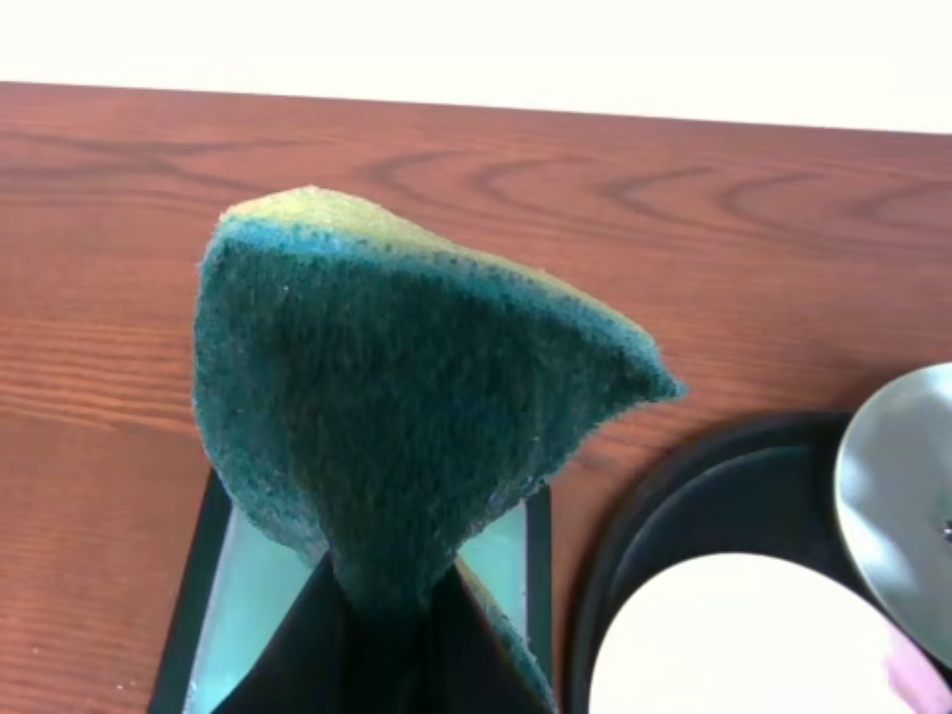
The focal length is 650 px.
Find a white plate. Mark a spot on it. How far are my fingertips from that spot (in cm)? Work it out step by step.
Where the fingertips would meet: pixel (379, 585), depth ~ 9.5 cm
White plate: pixel (929, 439), depth ~ 37.5 cm
Ahead = object depth - fingertip depth = 37.5 - 9.5 = 28.0 cm
Right of the fingertips ~ 32.1 cm
Down from the fingertips ~ 1.4 cm
Distance = sqrt(ahead**2 + right**2 + down**2) = sqrt(28.0**2 + 32.1**2 + 1.4**2) = 42.6 cm
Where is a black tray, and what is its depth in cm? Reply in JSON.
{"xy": [734, 496], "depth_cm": 38.3}
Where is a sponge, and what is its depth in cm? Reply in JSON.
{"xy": [413, 369], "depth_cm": 8.2}
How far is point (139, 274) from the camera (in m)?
0.482
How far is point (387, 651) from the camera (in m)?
0.088
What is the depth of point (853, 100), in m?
0.541
